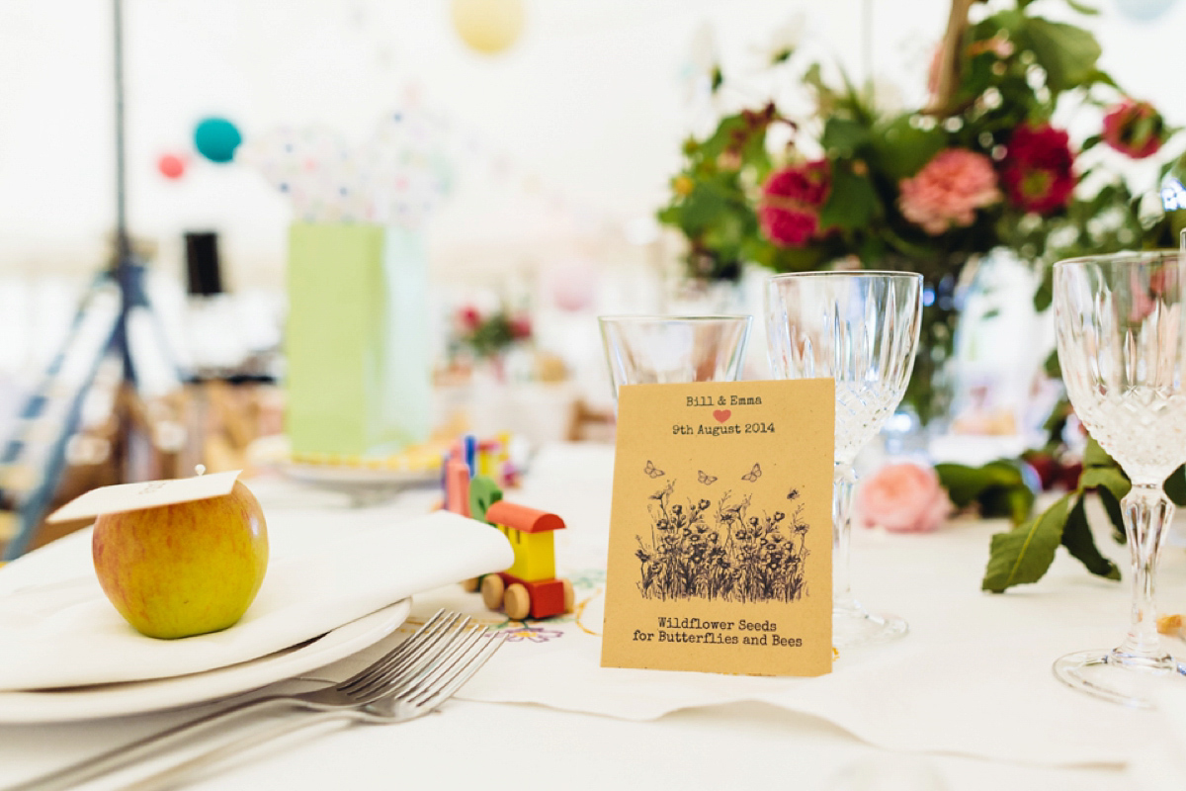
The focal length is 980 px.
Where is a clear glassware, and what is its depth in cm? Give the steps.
Pixel: (866, 388)
Opposite edges: (841, 274), (859, 644)
Apparent size = sqrt((859 - 841)^2 + (644 - 274)^2) = 370 px
Actual size: about 15.1 cm
Depth = focal length * actual size / apparent size = 980 * 15.1 / 370 = 40.0 cm
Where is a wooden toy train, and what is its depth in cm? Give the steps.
Pixel: (523, 539)
Opposite edges: (455, 452), (552, 614)
Apparent size = sqrt((552 - 455)^2 + (614 - 452)^2) = 189 px
Actual size: about 8.4 cm
Depth = focal length * actual size / apparent size = 980 * 8.4 / 189 = 43.6 cm
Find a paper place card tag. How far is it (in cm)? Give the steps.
Pixel: (722, 529)
Opposite edges: (711, 669), (734, 382)
Apparent size = sqrt((734 - 711)^2 + (669 - 382)^2) = 288 px
Actual size: about 11.1 cm
Depth = focal length * actual size / apparent size = 980 * 11.1 / 288 = 37.8 cm
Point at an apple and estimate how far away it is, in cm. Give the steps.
Pixel: (183, 564)
Opposite edges: (99, 581), (267, 545)
Apparent size = sqrt((267 - 99)^2 + (581 - 545)^2) = 172 px
Actual size: about 5.9 cm
Depth = focal length * actual size / apparent size = 980 * 5.9 / 172 = 33.6 cm
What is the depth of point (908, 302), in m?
0.401
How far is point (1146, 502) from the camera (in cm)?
36.1
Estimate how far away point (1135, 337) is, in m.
0.343
